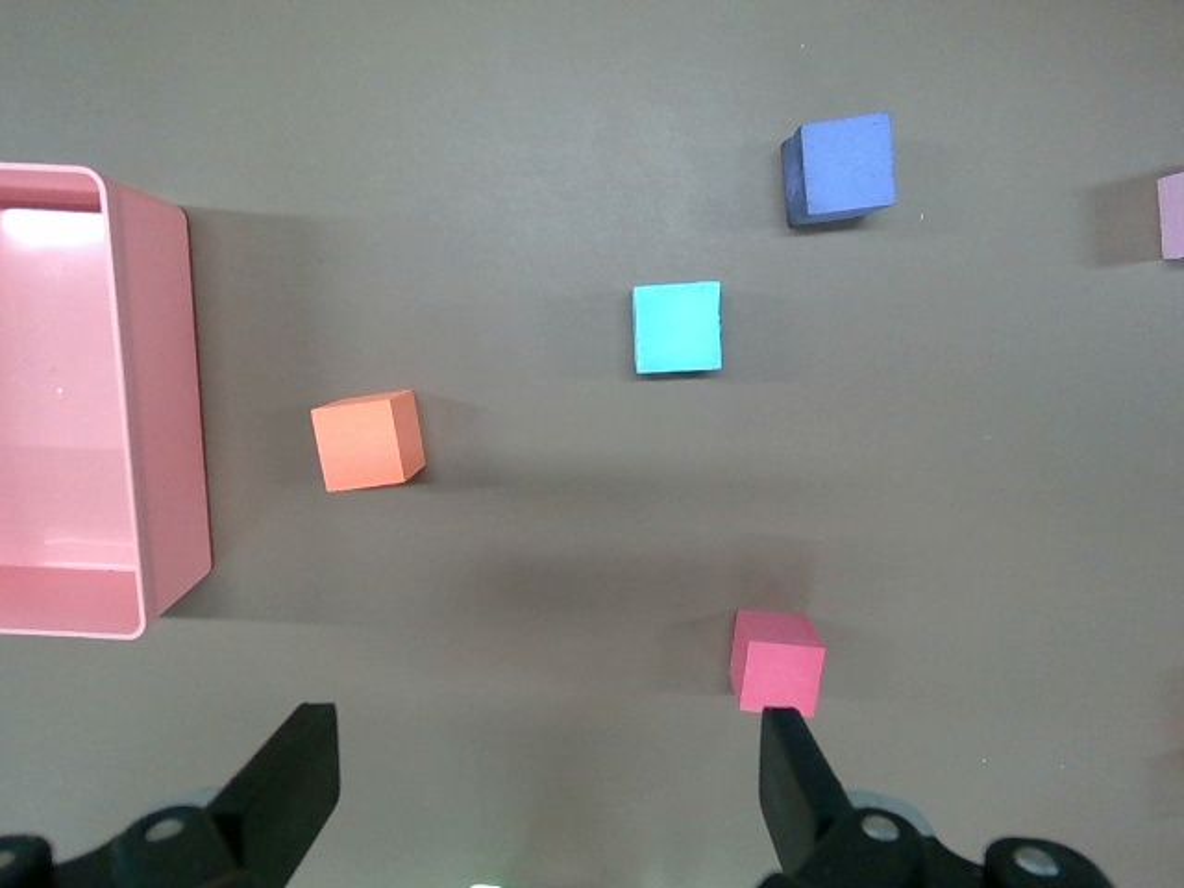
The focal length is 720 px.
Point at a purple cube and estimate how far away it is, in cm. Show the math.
Position in the image: (842, 169)
Edge pixels: (781, 179), (895, 162)
Size in pixels = √((895 - 781)² + (179 - 162)²) = 115 px
Actual size ≈ 7.8 cm
Distance = focal length · actual size / size in pixels = 720 · 7.8 / 115 = 48.8 cm
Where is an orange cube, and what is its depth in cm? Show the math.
Position in the image: (365, 439)
Edge pixels: (318, 450), (420, 433)
Size in pixels = √((420 - 318)² + (450 - 433)²) = 103 px
Actual size ≈ 7.7 cm
Distance = focal length · actual size / size in pixels = 720 · 7.7 / 103 = 53.8 cm
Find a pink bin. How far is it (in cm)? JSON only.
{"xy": [165, 428], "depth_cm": 52.4}
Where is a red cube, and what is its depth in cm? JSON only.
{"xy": [779, 663], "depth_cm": 54.1}
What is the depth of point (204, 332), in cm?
56.6
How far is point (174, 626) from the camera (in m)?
0.617
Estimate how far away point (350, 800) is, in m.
0.644
